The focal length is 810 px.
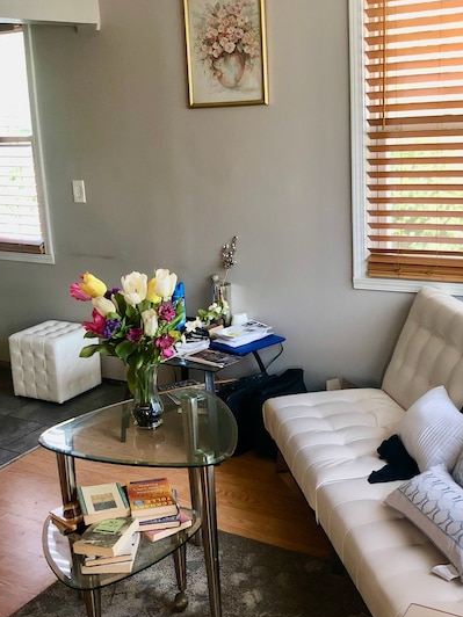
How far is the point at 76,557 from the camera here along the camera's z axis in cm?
238

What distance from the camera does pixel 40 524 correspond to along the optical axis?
324 cm

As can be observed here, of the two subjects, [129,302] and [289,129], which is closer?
[129,302]

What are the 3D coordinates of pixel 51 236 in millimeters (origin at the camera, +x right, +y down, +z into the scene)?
(-1057, -426, 4705)

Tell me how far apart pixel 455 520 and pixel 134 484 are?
102 centimetres

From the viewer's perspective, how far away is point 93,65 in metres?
4.31

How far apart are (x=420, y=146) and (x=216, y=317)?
1.25 m

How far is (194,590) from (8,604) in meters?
0.63

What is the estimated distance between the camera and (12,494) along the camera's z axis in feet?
11.5

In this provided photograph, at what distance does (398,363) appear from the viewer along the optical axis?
352cm

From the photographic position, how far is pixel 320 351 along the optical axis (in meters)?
3.99

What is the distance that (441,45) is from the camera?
3.38 m

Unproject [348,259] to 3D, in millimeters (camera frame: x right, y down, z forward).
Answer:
(545, -231, 3818)

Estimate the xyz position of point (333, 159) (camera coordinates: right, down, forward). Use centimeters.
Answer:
(47, -69, 374)

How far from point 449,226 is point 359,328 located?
650 millimetres

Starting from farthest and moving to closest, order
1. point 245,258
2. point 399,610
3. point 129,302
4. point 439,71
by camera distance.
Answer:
point 245,258, point 439,71, point 129,302, point 399,610

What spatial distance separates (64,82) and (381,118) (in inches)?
72.1

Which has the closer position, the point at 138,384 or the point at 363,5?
the point at 138,384

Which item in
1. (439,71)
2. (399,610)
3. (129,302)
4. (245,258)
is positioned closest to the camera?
(399,610)

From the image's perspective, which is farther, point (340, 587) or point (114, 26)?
point (114, 26)

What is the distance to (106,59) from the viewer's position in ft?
14.0

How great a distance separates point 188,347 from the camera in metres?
3.75

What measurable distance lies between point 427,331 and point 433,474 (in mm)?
1073
